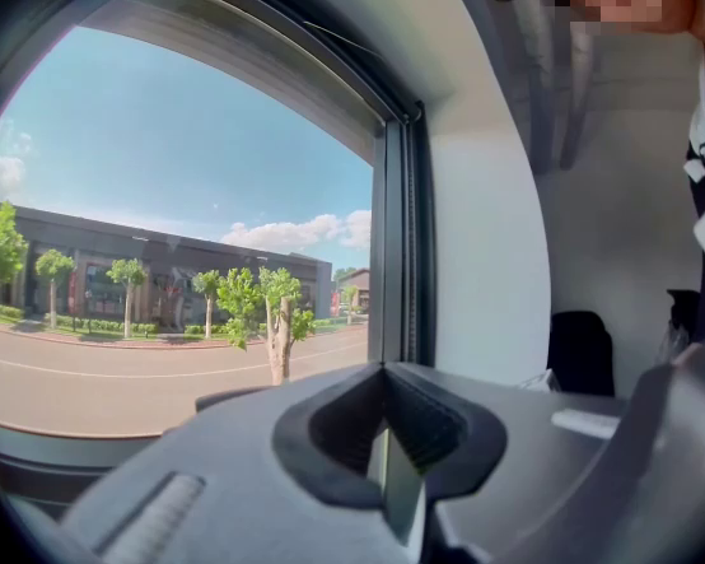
distance from camera to the point at <374, 135>	51.8 cm.
the point at <423, 225> distance to camera	44.2 cm.
closer one (the point at <536, 248>, the point at <461, 316>)	The point at <536, 248>.
